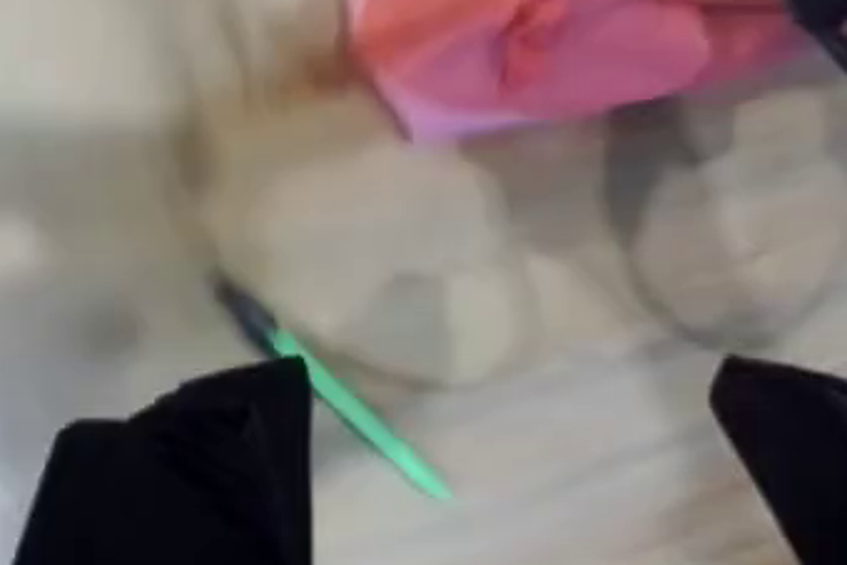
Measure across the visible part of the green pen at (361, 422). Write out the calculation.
True span: about 14.2 cm
Endpoints: (216, 284), (442, 499)
Span in the image = sqrt((442 - 216)^2 + (499 - 284)^2) = 312 px
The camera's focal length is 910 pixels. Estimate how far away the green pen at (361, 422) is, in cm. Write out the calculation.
Depth = focal length * true span / span in the image = 910 * 14.2 / 312 = 41.4 cm
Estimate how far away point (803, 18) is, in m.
0.302
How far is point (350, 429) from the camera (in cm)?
39.7
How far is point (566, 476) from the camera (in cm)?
43.8
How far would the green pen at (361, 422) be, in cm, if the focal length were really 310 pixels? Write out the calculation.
Depth = focal length * true span / span in the image = 310 * 14.2 / 312 = 14.1 cm
